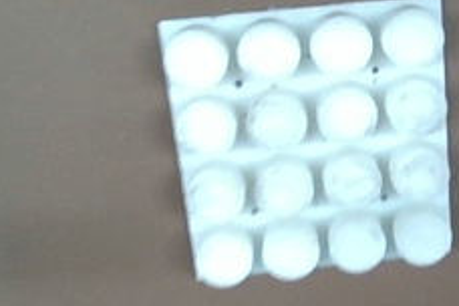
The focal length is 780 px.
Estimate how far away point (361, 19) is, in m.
0.354
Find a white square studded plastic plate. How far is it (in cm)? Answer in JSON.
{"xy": [313, 109], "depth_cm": 36.5}
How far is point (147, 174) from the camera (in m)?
0.371
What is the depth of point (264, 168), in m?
0.365
